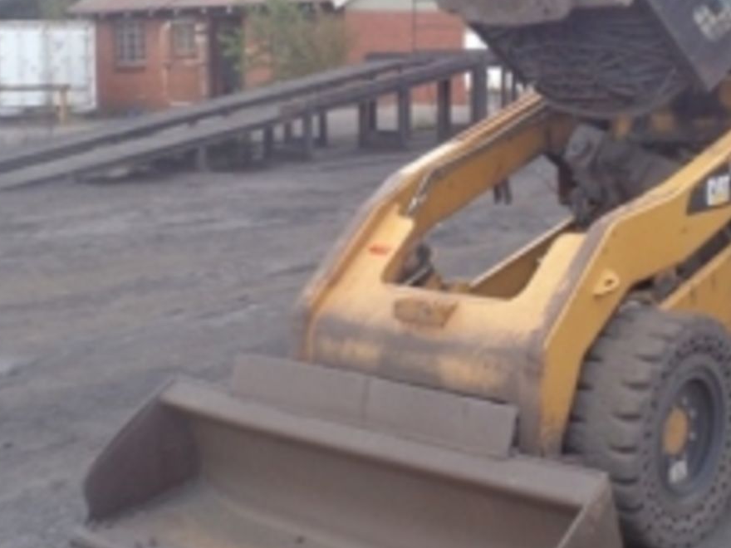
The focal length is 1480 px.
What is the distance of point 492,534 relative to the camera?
4772 millimetres

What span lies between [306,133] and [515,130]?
15.3 metres

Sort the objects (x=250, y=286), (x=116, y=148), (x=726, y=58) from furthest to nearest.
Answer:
(x=116, y=148)
(x=250, y=286)
(x=726, y=58)

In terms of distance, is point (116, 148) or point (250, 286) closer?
point (250, 286)

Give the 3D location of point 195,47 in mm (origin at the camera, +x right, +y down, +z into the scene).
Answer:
(-4094, -5480, 36248)

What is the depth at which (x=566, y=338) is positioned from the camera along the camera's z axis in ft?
16.4

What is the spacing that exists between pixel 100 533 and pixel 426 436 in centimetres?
133

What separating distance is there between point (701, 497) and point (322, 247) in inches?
303

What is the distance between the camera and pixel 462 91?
1400 inches

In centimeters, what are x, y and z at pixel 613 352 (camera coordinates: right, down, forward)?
(85, 27, 509)

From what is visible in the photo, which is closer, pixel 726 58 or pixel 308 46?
pixel 726 58

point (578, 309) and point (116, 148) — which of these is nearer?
point (578, 309)

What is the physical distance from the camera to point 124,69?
38.6 m

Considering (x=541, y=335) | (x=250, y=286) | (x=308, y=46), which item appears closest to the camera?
(x=541, y=335)

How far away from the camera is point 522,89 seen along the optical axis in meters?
6.75

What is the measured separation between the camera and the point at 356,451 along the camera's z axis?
4.97m

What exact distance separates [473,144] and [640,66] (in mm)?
944

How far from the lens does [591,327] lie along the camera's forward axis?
201 inches

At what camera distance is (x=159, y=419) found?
5.60 m

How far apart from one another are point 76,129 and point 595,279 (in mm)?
26514

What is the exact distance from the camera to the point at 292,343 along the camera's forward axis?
229 inches

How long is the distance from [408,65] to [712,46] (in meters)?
16.8

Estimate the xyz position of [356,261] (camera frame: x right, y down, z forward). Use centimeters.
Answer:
(-3, -5, 590)
